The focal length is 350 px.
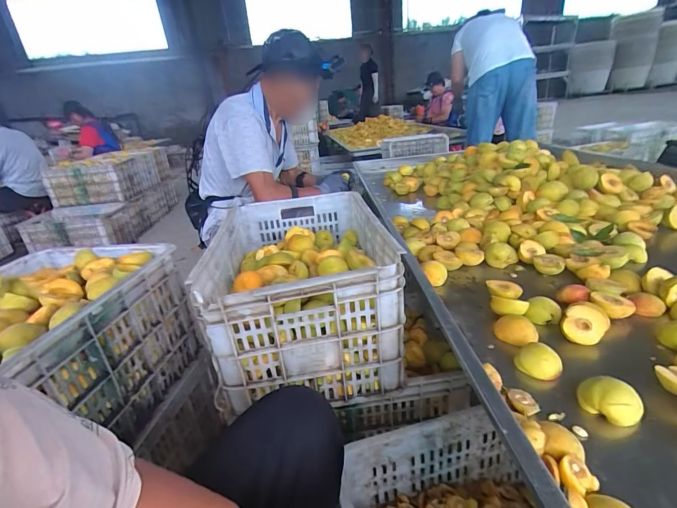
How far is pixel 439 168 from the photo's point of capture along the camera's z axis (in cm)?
165.5

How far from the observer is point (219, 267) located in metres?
0.699

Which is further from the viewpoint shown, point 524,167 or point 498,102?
point 498,102

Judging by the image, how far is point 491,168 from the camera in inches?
49.97

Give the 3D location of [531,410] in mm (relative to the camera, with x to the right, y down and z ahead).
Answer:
(247, 201, 449)

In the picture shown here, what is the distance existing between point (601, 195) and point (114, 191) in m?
2.727

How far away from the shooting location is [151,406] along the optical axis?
683 millimetres

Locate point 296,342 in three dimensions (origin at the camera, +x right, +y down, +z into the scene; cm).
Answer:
(-7.2, 15.0, 59.5)

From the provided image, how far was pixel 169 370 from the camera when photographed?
743 mm

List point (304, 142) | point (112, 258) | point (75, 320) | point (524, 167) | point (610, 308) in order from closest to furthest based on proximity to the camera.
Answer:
point (75, 320)
point (610, 308)
point (112, 258)
point (524, 167)
point (304, 142)

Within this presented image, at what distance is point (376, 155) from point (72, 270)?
6.641 feet

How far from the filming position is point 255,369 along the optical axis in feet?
2.013

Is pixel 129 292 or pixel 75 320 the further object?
pixel 129 292

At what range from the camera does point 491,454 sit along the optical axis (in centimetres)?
67.7

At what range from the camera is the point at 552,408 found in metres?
0.461

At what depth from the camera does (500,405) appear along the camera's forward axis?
1.343ft

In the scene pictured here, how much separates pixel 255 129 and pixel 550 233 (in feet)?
3.031

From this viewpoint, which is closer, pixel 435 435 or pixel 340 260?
pixel 435 435

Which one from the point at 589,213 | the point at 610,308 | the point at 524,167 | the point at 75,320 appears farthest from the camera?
the point at 524,167

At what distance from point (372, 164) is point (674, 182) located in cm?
145.0

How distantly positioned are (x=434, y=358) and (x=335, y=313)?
35.9 centimetres

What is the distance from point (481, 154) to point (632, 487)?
115.1cm

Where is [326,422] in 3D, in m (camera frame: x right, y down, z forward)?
(-0.015, 0.213, 0.441)
